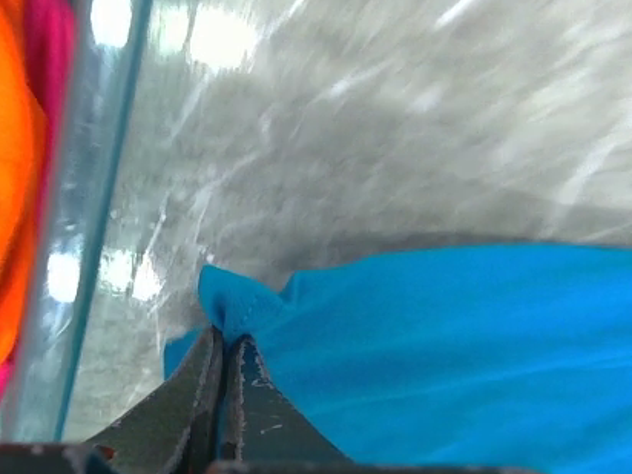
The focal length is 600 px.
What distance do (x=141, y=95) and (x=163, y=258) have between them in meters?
0.058

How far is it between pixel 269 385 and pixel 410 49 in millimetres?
150

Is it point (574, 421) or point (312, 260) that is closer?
point (312, 260)

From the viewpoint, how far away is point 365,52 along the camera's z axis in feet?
0.703

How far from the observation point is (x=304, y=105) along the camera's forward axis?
21.5 cm

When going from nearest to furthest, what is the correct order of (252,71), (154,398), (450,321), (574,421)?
(154,398), (252,71), (450,321), (574,421)

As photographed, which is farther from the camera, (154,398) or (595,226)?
(595,226)

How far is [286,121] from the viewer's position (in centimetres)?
21.5

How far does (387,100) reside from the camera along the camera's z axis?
219 millimetres

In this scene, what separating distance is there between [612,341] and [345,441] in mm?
111

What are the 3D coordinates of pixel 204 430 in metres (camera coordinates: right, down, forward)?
(-0.016, 0.028, 0.086)

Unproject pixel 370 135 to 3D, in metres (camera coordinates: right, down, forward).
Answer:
(0.019, -0.036, 0.221)

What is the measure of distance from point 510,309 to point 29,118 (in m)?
0.178

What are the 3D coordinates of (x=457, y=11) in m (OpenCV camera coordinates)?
(0.048, -0.077, 0.216)

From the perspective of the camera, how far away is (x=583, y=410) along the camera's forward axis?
9.92 inches

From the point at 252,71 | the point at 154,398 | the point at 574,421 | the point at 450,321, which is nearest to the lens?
the point at 154,398

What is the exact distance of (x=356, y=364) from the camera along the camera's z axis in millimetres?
226

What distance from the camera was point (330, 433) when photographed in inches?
9.28

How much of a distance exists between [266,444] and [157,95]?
156 millimetres

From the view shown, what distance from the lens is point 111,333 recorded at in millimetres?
222

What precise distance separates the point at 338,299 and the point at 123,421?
14.3cm

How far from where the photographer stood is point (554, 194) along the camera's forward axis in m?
0.237

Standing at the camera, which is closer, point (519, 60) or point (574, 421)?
point (519, 60)
